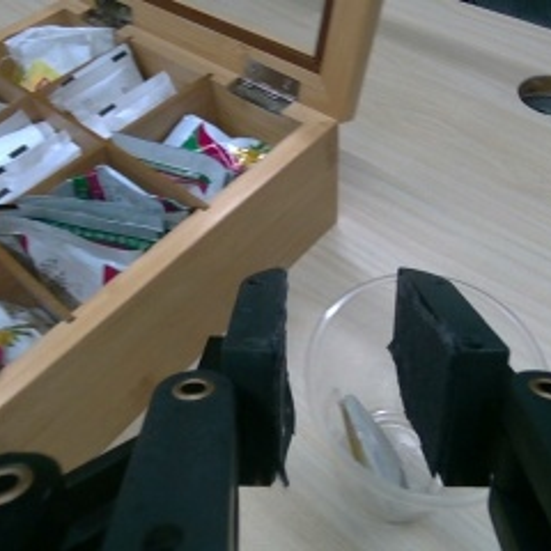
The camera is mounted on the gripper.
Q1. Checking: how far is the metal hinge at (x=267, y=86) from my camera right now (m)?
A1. 0.260 meters

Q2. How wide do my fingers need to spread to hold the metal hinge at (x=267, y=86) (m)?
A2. 0.020 meters

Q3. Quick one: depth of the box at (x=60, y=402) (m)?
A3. 0.186 meters

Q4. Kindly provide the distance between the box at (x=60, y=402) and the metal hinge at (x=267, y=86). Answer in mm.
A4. 180 millimeters

